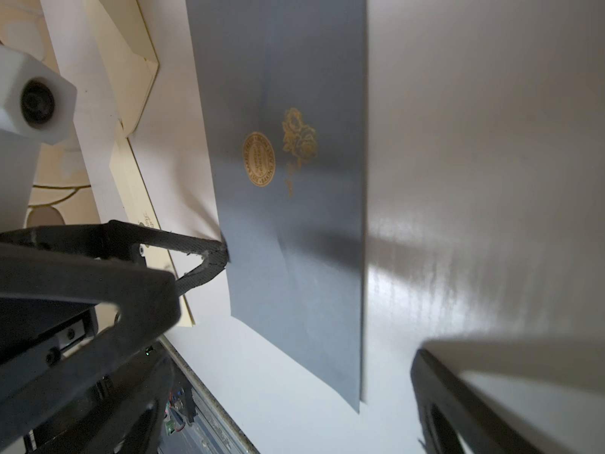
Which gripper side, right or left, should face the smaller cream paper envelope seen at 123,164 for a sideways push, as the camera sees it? Left.
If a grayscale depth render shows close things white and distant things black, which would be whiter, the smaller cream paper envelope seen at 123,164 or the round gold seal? The round gold seal.
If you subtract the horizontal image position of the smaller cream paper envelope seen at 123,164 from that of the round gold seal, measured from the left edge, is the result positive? Yes.
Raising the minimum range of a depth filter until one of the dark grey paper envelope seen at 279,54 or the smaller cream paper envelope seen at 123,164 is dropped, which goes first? The dark grey paper envelope.
